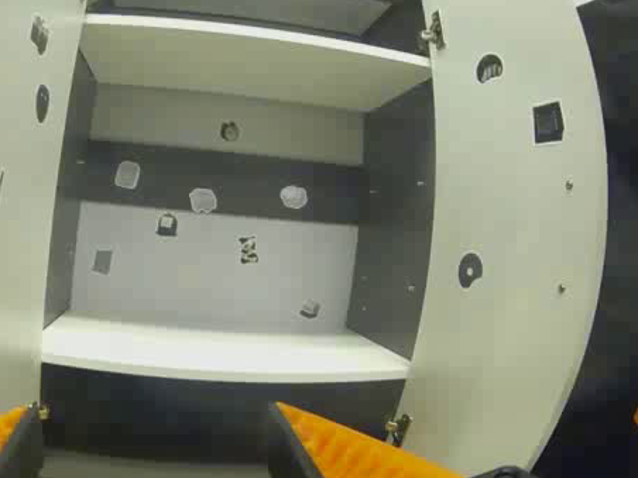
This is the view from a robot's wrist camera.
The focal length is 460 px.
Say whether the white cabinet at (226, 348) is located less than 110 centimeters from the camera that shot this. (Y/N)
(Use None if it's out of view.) Y
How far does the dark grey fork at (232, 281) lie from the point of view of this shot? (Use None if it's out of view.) None
